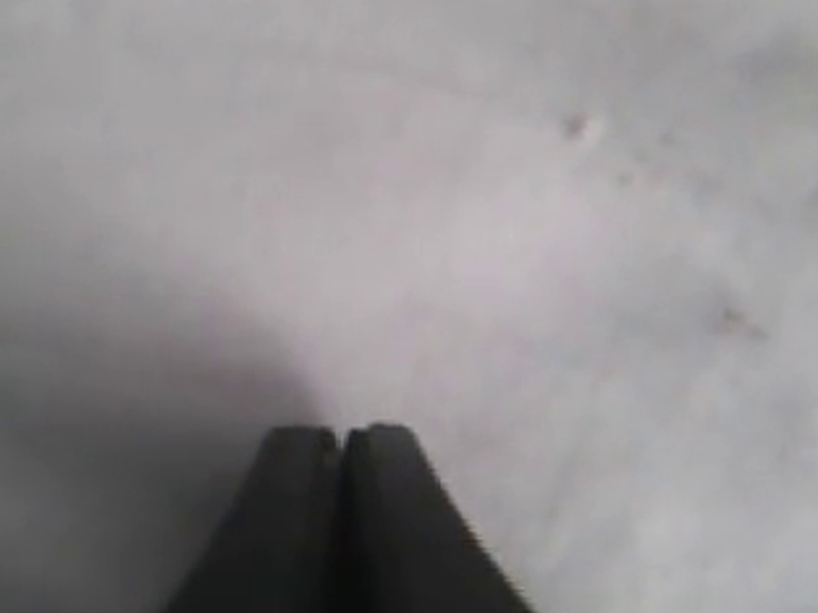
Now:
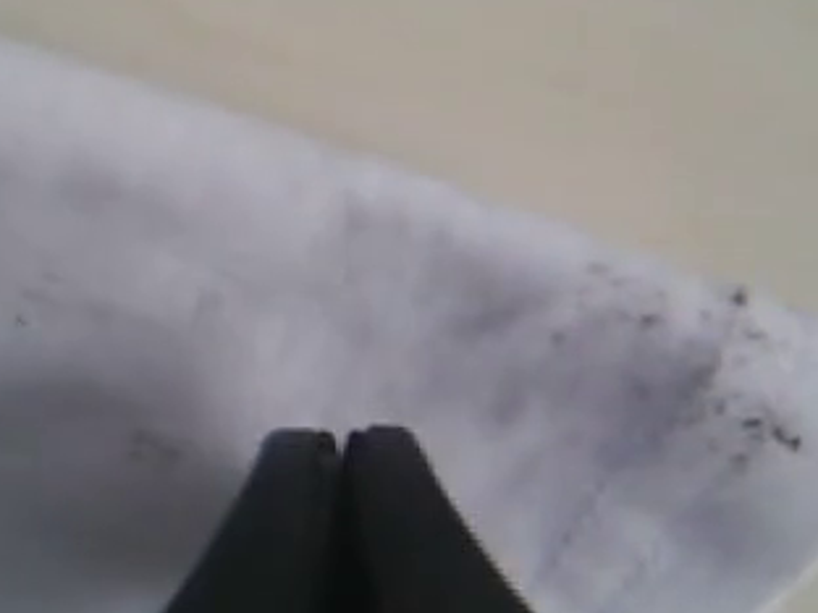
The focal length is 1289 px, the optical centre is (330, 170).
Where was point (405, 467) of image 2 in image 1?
on the gripper
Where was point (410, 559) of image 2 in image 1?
on the gripper
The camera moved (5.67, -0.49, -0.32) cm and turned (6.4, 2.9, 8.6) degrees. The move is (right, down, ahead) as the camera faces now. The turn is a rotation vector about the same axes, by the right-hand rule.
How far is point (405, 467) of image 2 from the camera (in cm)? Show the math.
In image 1: it moves with the camera, so can't triangulate
Estimated depth ≈ 10.7 cm
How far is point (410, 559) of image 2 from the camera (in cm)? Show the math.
In image 1: it moves with the camera, so can't triangulate
Estimated depth ≈ 9.1 cm
